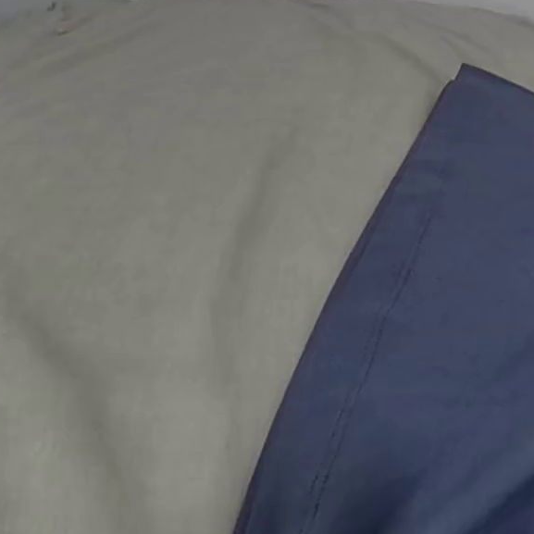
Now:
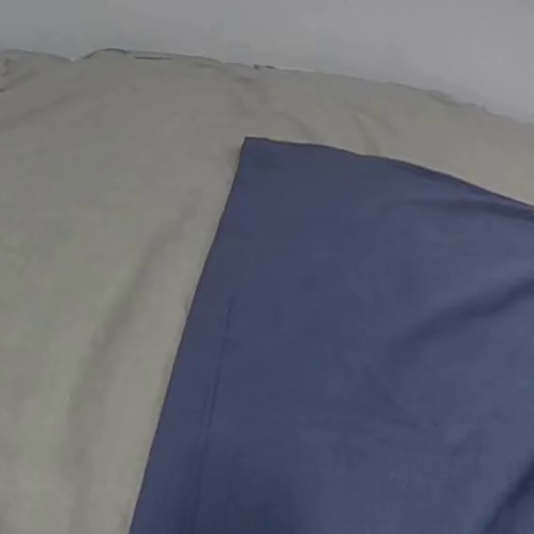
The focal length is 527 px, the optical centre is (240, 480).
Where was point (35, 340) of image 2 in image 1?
[156, 254]
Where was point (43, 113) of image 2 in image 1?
[116, 46]
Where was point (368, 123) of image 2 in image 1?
[459, 44]
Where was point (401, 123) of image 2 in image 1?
[491, 45]
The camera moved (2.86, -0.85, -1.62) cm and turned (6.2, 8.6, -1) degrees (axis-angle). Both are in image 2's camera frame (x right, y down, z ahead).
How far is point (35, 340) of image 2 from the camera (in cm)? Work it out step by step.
Same point in image 1: (156, 254)
Lens distortion: too large to triangulate
Depth: about 22.4 cm
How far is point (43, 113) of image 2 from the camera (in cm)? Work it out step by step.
Same point in image 1: (116, 46)
Lens distortion: too large to triangulate
Depth: about 45.9 cm
